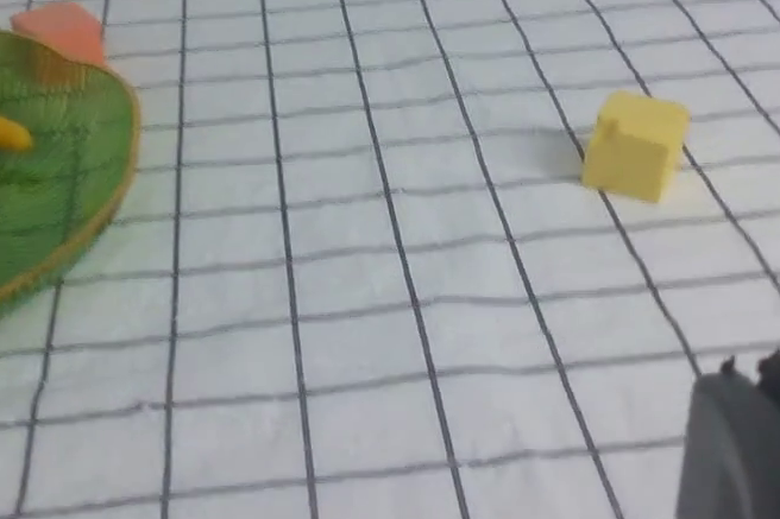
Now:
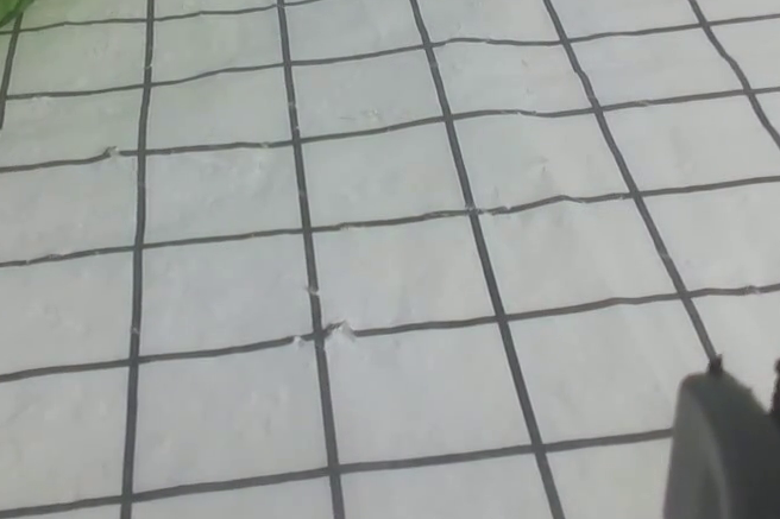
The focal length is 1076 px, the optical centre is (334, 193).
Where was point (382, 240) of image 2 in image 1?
[375, 493]
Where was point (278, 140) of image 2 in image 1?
[286, 393]
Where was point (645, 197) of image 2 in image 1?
[600, 454]
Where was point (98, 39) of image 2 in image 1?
[130, 293]
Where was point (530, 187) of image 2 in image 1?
[503, 441]
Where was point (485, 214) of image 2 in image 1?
[464, 467]
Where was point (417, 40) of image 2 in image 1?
[407, 298]
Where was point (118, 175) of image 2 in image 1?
[148, 426]
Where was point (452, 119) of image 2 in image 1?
[436, 376]
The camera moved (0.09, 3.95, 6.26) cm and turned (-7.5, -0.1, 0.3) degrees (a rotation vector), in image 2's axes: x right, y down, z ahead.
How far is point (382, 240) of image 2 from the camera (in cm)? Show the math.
Match in image 1: (375, 493)
Lens distortion: small
Corrected for the turn = (375, 493) rotated by (7.5, 0.1, -0.3) degrees = (377, 346)
Shift in y = 346 - 240 = 106 px
Pixels from centre = 346 - 193 = 153 px
Depth = (focal length * move down - pixels from centre * move ahead) / shift = (1076 * 3.95 - 153 * 6.26) / 106 = (4250.2 - 957.78) / 106 = 3292.42 / 106 = 31.1 cm
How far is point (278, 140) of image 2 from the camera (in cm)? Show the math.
Match in image 1: (286, 393)
Lens distortion: small
Corrected for the turn = (286, 393) rotated by (7.5, 0.1, -0.3) degrees = (289, 250)
Shift in y = 250 - 140 = 110 px
Pixels from centre = 250 - 193 = 57 px
Depth = (focal length * move down - pixels from centre * move ahead) / shift = (1076 * 3.95 - 57 * 6.26) / 110 = (4250.2 - 356.82) / 110 = 3893.38 / 110 = 35.4 cm
